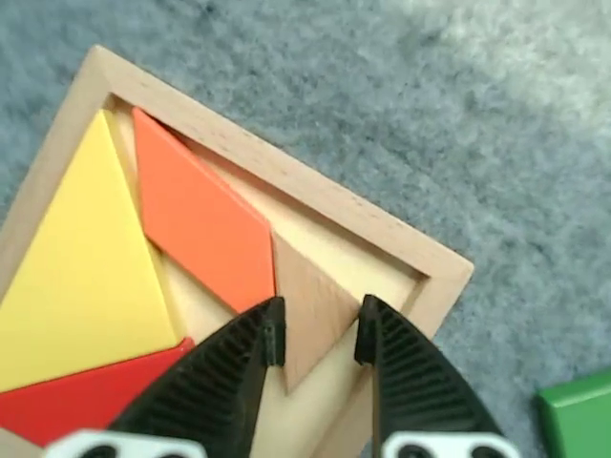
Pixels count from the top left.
1. Please identify which of the spot at pixel (418,338) and the spot at pixel (411,113) is nearest the camera.
The spot at pixel (418,338).
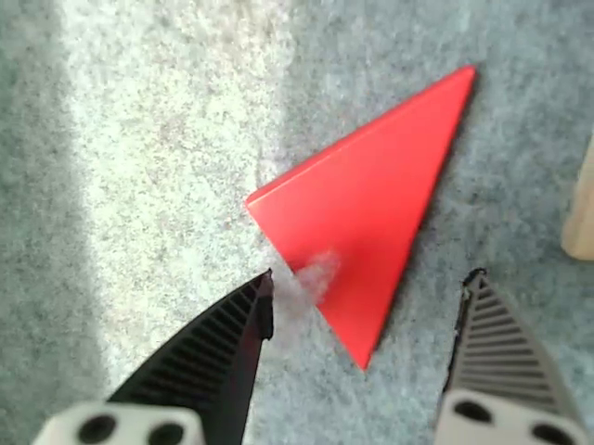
2. Please identify which of the spot at pixel (135,109) and the spot at pixel (522,52) is nearest the camera.
The spot at pixel (522,52).
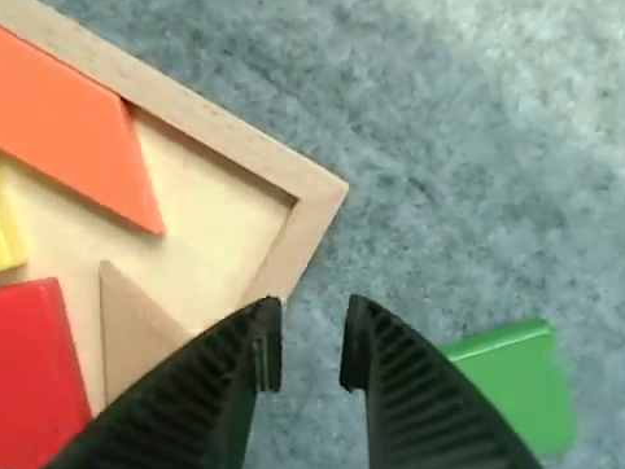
3. Please identify which of the spot at pixel (340,147) and the spot at pixel (212,395) is nearest the camera.
The spot at pixel (212,395).
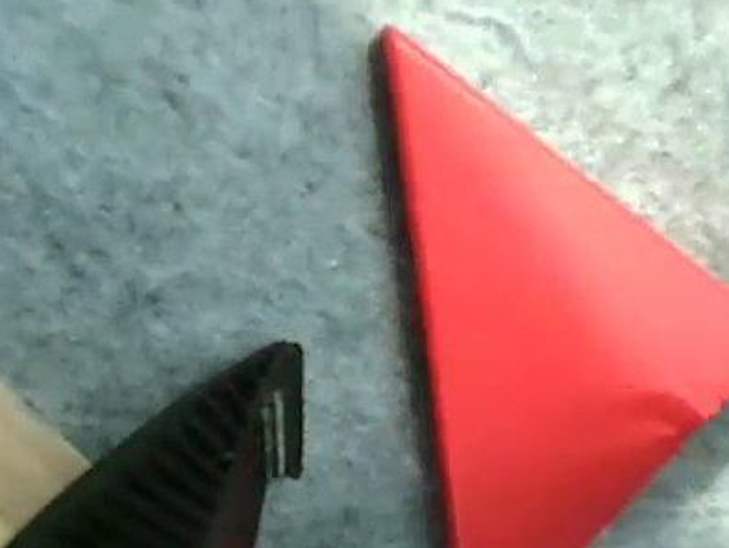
4. Please identify which of the spot at pixel (224,315) and the spot at pixel (191,493) is nearest the camera.
The spot at pixel (191,493).
